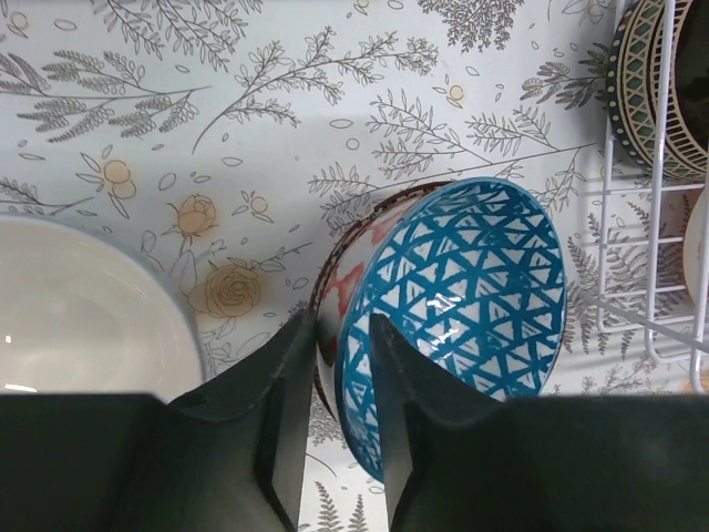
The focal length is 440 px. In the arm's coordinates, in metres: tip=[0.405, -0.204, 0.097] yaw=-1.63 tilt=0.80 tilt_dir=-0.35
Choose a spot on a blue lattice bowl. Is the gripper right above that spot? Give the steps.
Blue lattice bowl: pixel (466, 277)
Spot straight below the gripper: (301, 288)
Offset right in the picture ~ 0.072 m
Offset up in the picture ~ 0.008 m
Picture right, in the arm's axes = (cos(yaw), sin(yaw)) = (cos(-1.63), sin(-1.63)) = (-0.059, -0.998)
Picture up, in the arm's axes = (-sin(yaw), cos(yaw)) = (0.998, -0.059)
Move = offset right * picture right + offset up * picture up = 0.072 * (-0.059, -0.998) + 0.008 * (0.998, -0.059) = (0.004, -0.072) m
New position = tip + move = (0.405, -0.204) + (0.004, -0.072) = (0.409, -0.276) m
Length of the move = sqrt(0.004**2 + (-0.072)**2) = 0.072 m
Lined up (within 0.02 m)? 0.072 >= 0.02, so no
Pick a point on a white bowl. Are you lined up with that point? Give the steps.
White bowl: pixel (90, 321)
Spot straight below the gripper: (301, 288)
Offset right in the picture ~ -0.099 m
Offset up in the picture ~ -0.012 m
Picture right, in the arm's axes = (cos(yaw), sin(yaw)) = (cos(-1.63), sin(-1.63)) = (-0.059, -0.998)
Picture up, in the arm's axes = (-sin(yaw), cos(yaw)) = (0.998, -0.059)
Move = offset right * picture right + offset up * picture up = -0.099 * (-0.059, -0.998) + (-0.012) * (0.998, -0.059) = (-0.006, 0.100) m
New position = tip + move = (0.405, -0.204) + (-0.006, 0.100) = (0.399, -0.104) m
Length of the move = sqrt((-0.006)**2 + 0.100**2) = 0.100 m
Lined up (within 0.02 m)? 0.100 >= 0.02, so no
